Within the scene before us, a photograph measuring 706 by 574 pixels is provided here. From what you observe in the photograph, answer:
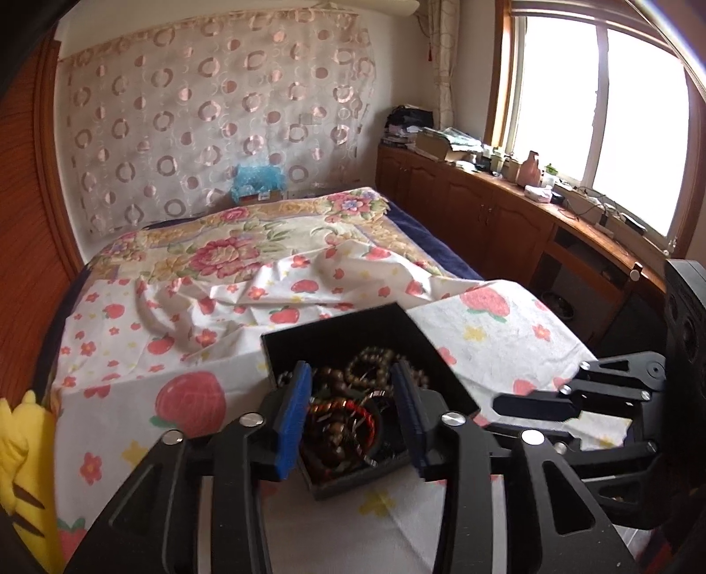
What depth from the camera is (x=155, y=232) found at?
963 millimetres

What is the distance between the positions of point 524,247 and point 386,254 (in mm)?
844

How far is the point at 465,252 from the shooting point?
1.500m

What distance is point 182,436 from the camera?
64 millimetres

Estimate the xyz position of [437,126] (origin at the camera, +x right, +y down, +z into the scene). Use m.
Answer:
(0.633, -1.296, 1.655)

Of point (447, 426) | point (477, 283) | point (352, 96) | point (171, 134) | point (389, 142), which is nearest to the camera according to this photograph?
point (447, 426)

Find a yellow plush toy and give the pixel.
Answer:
(22, 464)

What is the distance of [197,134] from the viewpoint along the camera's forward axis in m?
1.306

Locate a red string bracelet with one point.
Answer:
(349, 407)

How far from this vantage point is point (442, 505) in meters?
0.156

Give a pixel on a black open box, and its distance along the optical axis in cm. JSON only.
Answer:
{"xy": [340, 330], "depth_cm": 23.3}

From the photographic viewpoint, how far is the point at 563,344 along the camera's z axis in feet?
0.956

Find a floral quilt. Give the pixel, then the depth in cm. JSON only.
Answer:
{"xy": [247, 239], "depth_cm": 99.3}

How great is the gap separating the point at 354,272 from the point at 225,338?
1.306ft

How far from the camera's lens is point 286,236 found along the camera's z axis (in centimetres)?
102.0

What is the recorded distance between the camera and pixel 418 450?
2.85 inches

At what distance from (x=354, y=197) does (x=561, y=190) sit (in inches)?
46.89

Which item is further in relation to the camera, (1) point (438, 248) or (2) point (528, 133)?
(2) point (528, 133)

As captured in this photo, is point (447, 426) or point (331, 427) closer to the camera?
point (447, 426)

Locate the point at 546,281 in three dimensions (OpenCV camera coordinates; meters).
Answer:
(1.091, -0.108, 1.240)

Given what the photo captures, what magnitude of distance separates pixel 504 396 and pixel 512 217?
1.318m
